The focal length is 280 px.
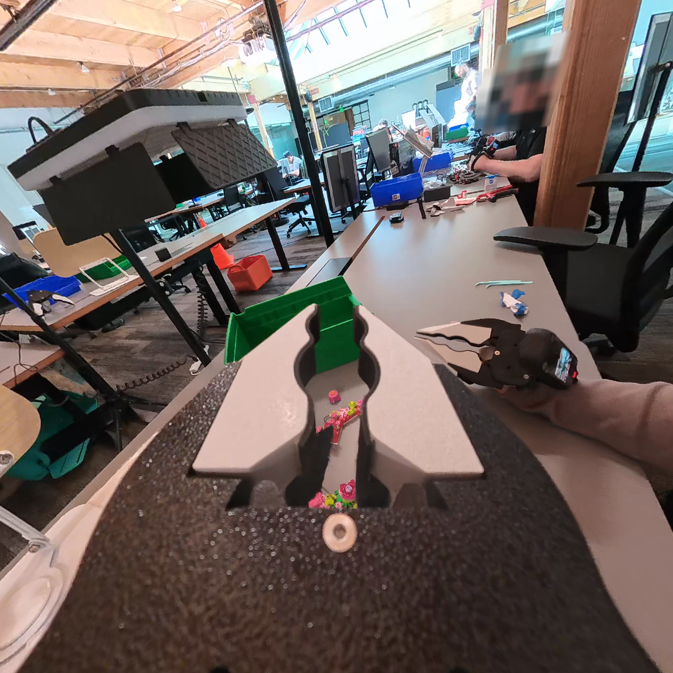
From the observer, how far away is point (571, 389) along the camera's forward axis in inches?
13.39

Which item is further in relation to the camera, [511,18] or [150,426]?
[511,18]

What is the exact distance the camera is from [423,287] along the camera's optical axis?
779 mm

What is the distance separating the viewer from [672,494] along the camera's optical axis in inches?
13.11

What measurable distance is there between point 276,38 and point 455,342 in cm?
138.8

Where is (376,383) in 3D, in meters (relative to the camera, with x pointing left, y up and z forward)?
(-0.013, -0.015, 0.088)

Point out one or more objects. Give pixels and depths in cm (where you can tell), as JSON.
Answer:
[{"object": "loose flower", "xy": [333, 396], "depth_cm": 49.2}, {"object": "blue-white scrap", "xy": [513, 302], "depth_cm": 61.6}, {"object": "person", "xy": [510, 167], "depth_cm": 147.8}, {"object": "black office chair", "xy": [619, 277]}, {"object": "wreath", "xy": [340, 422], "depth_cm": 44.3}, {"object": "green bin", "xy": [255, 327], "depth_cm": 68.7}]

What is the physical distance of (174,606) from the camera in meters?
0.041

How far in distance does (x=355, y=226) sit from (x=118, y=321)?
3368 mm

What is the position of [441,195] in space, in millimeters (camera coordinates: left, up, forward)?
(-539, 724, 1449)

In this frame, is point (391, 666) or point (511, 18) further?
point (511, 18)

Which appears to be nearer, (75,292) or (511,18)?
(75,292)

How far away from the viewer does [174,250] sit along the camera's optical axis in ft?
6.542

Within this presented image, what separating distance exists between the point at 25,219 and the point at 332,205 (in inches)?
243.81

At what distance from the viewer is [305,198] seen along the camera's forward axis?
14.823ft

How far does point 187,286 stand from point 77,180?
3718mm

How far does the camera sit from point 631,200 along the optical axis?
0.990m

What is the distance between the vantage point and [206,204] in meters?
4.820
